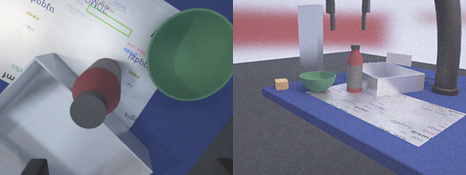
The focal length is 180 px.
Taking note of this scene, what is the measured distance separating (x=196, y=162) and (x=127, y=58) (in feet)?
3.73

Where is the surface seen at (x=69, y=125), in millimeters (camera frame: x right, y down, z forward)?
(-85, 68, 318)

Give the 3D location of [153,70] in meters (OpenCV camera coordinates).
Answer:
(0.056, -0.026, 0.263)

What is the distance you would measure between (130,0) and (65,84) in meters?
0.16

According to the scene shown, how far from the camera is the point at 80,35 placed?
0.28 m

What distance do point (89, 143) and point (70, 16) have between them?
22.2 centimetres

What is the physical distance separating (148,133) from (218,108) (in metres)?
0.13

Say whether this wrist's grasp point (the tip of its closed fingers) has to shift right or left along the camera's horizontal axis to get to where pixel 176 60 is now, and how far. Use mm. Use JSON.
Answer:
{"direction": "right", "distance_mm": 88}

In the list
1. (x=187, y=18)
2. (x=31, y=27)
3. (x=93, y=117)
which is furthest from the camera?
(x=31, y=27)

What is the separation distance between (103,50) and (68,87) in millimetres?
85

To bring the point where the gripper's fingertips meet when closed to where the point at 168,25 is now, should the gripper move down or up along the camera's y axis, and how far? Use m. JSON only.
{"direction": "up", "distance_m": 0.138}

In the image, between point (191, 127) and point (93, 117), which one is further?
point (191, 127)

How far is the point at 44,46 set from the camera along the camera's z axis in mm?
284

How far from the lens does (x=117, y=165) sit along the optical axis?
33.9 centimetres

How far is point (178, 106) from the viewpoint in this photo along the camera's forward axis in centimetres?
30.6

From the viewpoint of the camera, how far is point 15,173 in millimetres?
304

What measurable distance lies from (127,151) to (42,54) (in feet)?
0.75

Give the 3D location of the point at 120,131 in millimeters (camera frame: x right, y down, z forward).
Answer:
(6, 71, 280)

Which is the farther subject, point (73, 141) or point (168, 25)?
point (73, 141)

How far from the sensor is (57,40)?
281mm

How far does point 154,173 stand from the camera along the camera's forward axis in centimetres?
34.6

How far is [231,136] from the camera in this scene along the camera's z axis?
42.84 inches

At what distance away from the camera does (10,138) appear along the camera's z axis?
0.33 metres

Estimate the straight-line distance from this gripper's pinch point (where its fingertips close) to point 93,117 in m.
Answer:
0.06

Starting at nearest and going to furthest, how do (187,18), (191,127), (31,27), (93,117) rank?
(93,117) → (187,18) → (31,27) → (191,127)

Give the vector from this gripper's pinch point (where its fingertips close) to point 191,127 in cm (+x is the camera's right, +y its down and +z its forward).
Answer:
(12.7, 1.9, 21.0)

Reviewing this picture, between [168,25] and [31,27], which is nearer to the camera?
[168,25]
